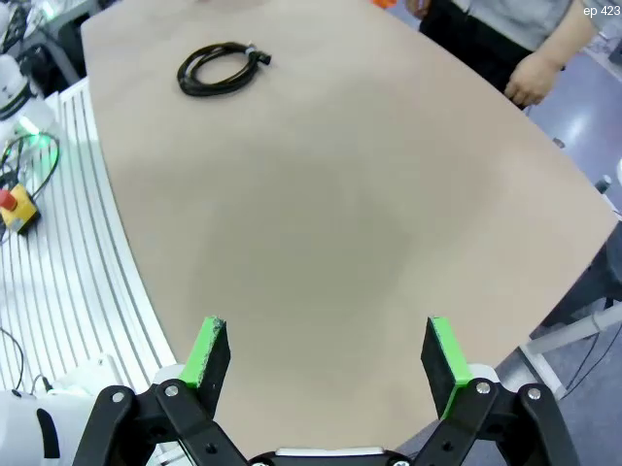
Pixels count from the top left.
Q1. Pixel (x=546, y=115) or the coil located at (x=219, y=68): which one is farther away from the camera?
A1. Pixel (x=546, y=115).

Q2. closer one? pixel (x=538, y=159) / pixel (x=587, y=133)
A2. Pixel (x=538, y=159).

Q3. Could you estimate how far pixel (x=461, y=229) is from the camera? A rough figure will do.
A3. 387mm.

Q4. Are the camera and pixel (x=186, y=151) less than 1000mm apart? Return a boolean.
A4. True

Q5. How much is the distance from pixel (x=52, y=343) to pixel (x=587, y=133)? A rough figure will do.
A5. 2578mm.

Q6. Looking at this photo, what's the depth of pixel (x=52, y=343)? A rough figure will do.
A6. 487mm.

